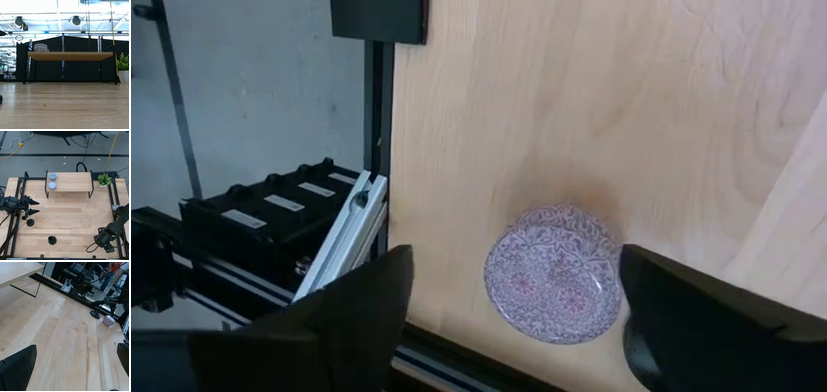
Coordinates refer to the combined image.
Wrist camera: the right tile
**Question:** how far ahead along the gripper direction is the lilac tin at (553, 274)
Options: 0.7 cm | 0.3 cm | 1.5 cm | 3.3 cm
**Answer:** 3.3 cm

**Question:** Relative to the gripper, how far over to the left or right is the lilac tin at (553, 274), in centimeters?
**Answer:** right 2.0 cm

